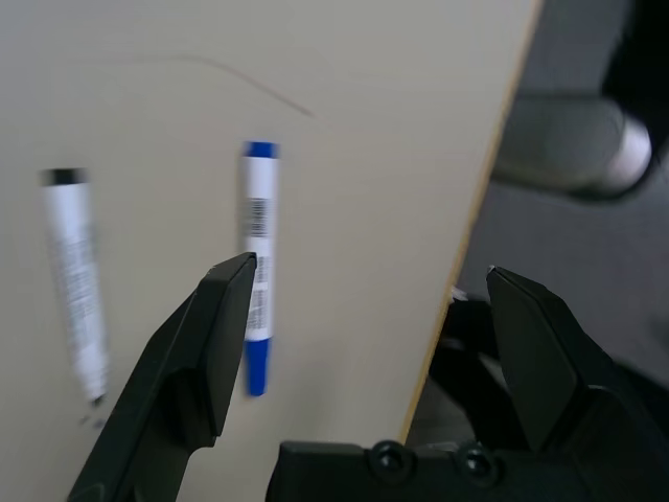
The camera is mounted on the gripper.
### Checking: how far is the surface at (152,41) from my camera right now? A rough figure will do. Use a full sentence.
The surface at (152,41) is at a depth of 19 cm.

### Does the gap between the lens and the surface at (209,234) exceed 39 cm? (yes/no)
No

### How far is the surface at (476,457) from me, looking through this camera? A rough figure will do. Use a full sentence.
The distance between the camera and the surface at (476,457) comes out to 6 cm.

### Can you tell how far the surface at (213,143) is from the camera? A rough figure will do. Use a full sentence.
The estimated depth of the surface at (213,143) from the camera is 21 cm.

